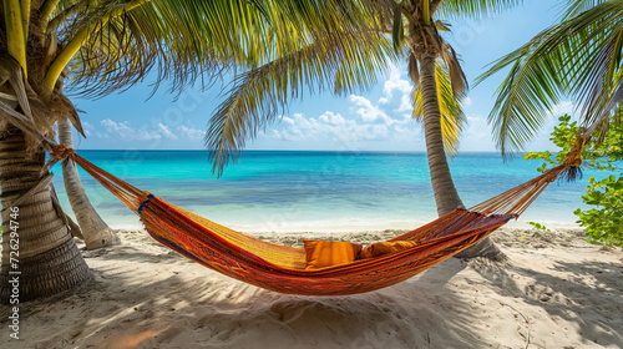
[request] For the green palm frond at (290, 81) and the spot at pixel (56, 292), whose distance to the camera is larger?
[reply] The green palm frond at (290, 81)
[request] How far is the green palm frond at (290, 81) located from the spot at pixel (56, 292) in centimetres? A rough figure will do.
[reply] 212 centimeters
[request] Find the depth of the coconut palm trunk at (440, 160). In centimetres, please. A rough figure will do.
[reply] 278 centimeters
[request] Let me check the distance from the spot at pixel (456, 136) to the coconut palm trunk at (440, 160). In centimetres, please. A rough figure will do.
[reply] 114 centimeters
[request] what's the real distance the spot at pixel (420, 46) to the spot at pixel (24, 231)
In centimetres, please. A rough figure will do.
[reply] 308 centimeters
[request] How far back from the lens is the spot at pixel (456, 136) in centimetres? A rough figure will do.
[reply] 373 centimeters
